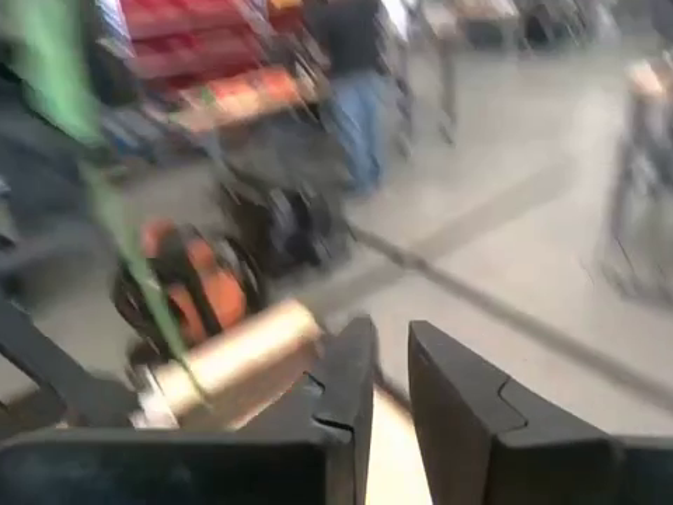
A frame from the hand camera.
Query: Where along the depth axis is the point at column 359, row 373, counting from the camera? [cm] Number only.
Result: 7.5
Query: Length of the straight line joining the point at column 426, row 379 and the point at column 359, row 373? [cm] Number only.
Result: 1.8
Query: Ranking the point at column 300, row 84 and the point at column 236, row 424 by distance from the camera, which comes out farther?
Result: point at column 300, row 84
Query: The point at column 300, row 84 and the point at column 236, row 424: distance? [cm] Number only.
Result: 267.4
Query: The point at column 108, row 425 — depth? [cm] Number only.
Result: 57.3
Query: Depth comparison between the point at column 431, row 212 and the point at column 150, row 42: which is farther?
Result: point at column 150, row 42
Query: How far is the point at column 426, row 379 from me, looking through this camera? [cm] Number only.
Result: 8.6
